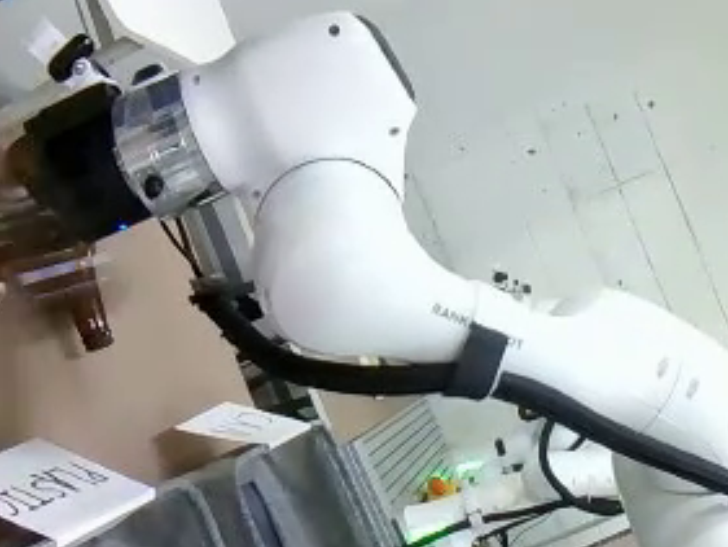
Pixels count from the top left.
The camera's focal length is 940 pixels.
Depth estimate for the spot at (x=555, y=50), please. Approx. 3.52 m
How far does the camera sit from the spot at (x=431, y=462)? Approx. 2.64 m
Camera distance of the spot at (x=446, y=19)? Approx. 3.62 m
How far is the spot at (x=560, y=493) from me, looking through this camera? Approx. 1.97 m
How far off is the spot at (x=431, y=462) from the spot at (x=555, y=50)? Approx. 1.74 m
What's the depth to the spot at (x=156, y=532)? Approx. 0.66 m
Which one is more distant from the lens: the spot at (x=294, y=473) or the spot at (x=516, y=198)? The spot at (x=516, y=198)
Distance between the spot at (x=560, y=493) and the spot at (x=446, y=19) please Approx. 2.22 m
